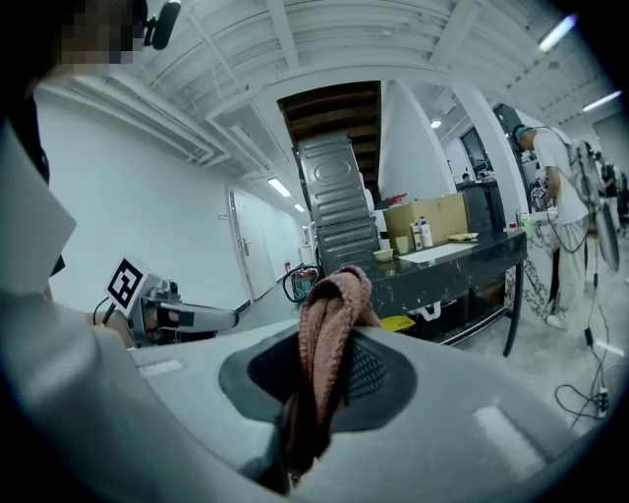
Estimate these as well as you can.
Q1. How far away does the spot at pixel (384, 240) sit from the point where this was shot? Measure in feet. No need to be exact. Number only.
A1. 6

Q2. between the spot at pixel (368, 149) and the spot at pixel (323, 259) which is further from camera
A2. spot at pixel (368, 149)

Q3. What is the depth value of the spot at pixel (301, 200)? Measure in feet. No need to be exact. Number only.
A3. 14

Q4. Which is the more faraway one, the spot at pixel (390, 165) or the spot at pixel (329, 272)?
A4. spot at pixel (390, 165)

